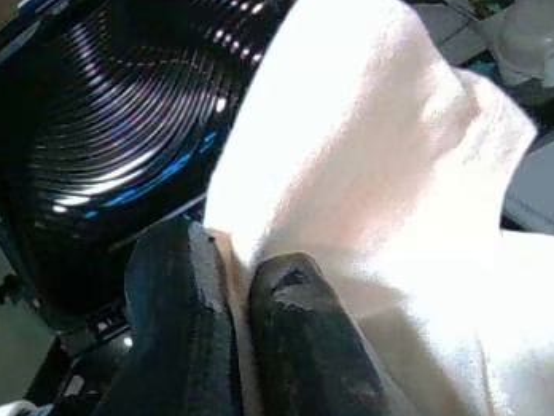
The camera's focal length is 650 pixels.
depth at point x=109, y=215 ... 81.9 cm
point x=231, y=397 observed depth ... 6.4 cm
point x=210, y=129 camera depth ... 81.5 cm
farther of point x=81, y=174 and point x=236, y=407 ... Point x=81, y=174
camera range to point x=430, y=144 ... 11.3 cm
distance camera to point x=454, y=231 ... 11.4 cm
